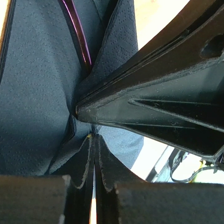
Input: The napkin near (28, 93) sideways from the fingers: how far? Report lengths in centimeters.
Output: For the napkin near (28, 93): 3.1 centimeters to the left.
